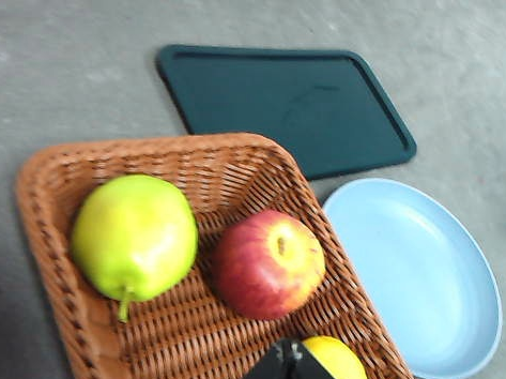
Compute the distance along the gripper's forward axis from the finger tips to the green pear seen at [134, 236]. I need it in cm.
14.3 cm

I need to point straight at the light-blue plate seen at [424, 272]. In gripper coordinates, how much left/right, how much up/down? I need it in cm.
13.4 cm to the right; 11.0 cm down

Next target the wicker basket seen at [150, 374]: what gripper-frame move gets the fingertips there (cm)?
8.7 cm to the left; 10.5 cm down; 14.7 cm forward

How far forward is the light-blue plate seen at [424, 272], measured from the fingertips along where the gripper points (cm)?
33.0 cm

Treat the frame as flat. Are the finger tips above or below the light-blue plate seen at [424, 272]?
below

